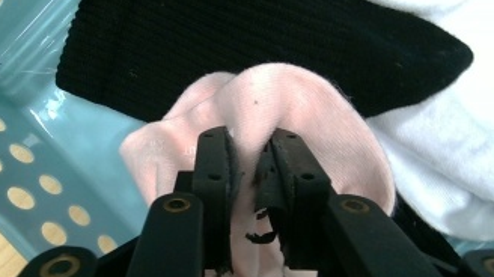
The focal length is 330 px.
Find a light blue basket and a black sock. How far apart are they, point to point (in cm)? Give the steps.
Light blue basket: at (23, 142), depth: about 12.0 cm
Black sock: at (182, 18), depth: about 11.6 cm
Gap in the image plane: about 7.4 cm
Depth gap = 12.0 - 11.6 = 0.4 cm
Straight-line distance = sqrt(gap in the image plane^2 + depth gap^2) = sqrt(7.4^2 + 0.4^2) = 7.4 cm
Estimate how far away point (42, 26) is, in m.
0.127
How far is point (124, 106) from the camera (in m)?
0.127
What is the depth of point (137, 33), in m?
0.119
